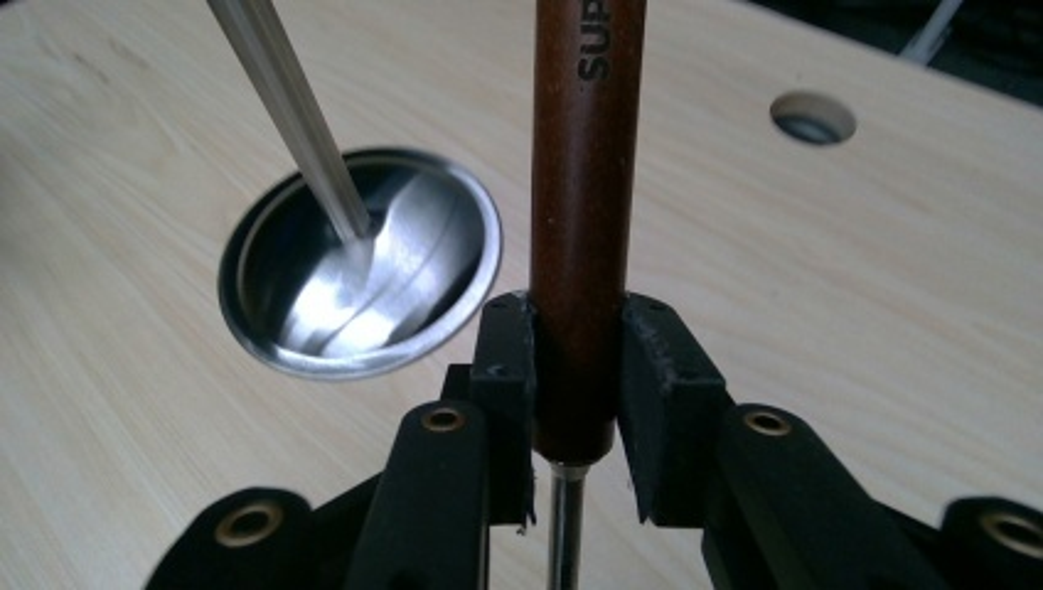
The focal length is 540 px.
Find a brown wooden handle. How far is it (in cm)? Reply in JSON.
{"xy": [589, 30], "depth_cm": 7.8}
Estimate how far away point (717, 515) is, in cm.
7.2
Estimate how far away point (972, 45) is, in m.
1.384
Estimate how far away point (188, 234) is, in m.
0.293
